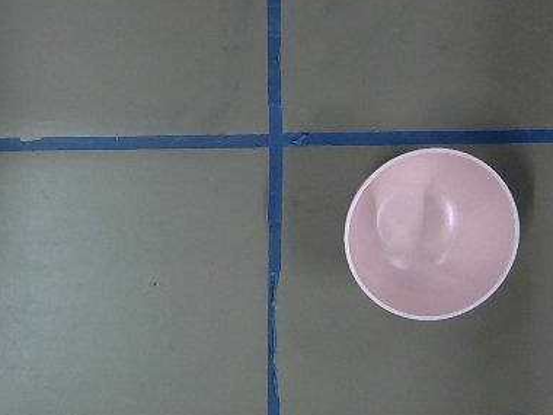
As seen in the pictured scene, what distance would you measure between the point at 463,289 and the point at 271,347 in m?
0.152

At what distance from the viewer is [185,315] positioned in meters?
0.524

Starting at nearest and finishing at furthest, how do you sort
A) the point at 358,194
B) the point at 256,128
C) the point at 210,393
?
1. the point at 358,194
2. the point at 256,128
3. the point at 210,393

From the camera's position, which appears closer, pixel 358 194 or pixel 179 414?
pixel 358 194

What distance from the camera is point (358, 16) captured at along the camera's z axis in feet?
1.624

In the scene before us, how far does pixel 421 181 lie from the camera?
0.514 metres

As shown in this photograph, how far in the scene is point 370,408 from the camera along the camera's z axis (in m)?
0.550

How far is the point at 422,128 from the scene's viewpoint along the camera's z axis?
514 mm

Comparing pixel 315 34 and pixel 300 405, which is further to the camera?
pixel 300 405

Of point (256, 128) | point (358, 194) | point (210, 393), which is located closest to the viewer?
point (358, 194)

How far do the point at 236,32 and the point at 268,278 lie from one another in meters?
0.187

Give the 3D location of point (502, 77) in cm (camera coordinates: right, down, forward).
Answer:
(16.7, -9.6, 51.2)

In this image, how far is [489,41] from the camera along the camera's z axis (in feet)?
1.660

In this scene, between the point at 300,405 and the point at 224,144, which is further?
the point at 300,405

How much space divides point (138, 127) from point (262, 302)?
0.164m

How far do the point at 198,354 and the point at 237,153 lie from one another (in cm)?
16.1

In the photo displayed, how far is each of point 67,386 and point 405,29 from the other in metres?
0.376

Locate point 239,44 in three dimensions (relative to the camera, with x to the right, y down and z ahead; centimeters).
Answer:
(-2.7, -11.9, 49.2)

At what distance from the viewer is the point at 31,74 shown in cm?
48.3

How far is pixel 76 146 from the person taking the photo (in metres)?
0.494

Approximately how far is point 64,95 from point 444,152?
0.896 ft

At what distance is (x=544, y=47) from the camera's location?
0.510 metres

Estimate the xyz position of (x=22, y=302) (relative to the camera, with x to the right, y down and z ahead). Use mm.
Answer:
(-196, 73, 512)
